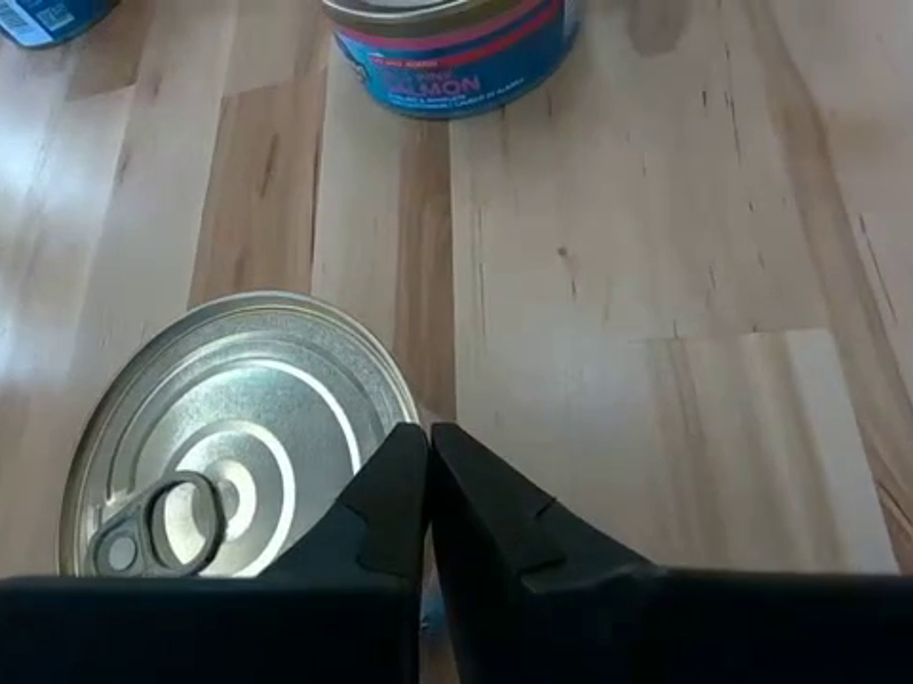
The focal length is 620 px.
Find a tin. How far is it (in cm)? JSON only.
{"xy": [50, 29], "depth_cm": 27.6}
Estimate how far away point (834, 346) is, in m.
0.141
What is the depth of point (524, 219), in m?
0.178
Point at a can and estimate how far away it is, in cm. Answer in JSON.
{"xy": [447, 56], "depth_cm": 17.2}
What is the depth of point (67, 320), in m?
0.217
